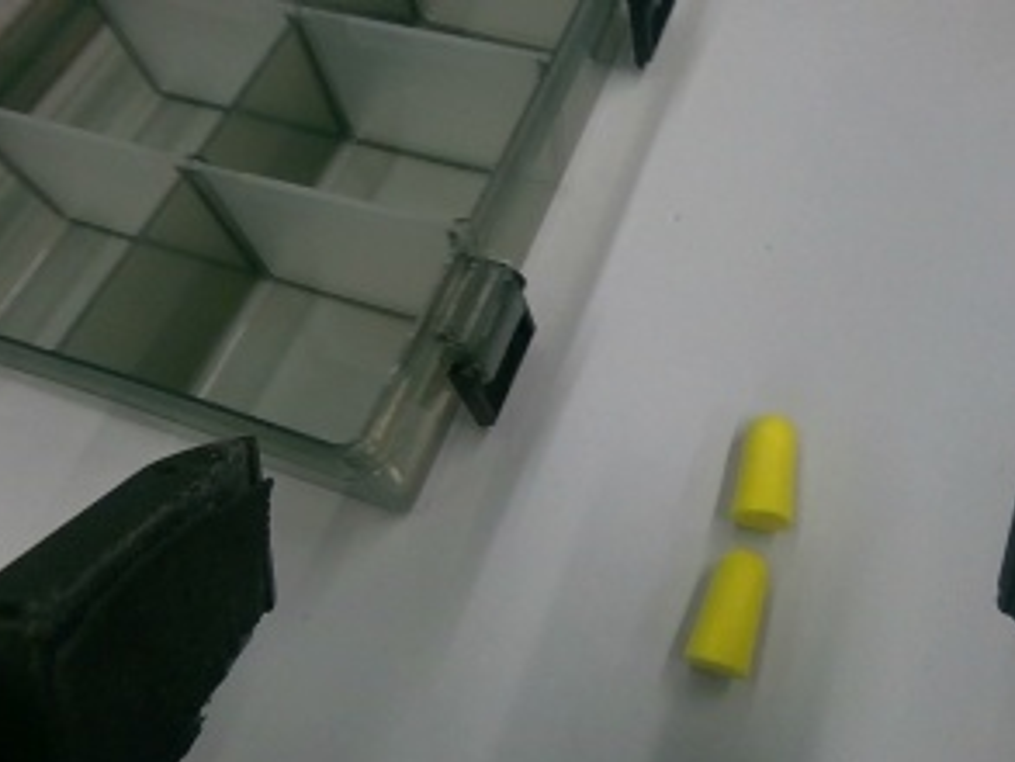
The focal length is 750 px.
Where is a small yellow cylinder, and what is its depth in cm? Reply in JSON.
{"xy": [729, 618], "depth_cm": 14.6}
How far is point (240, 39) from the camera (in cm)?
19.1
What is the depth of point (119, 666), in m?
0.06
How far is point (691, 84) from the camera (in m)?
0.22
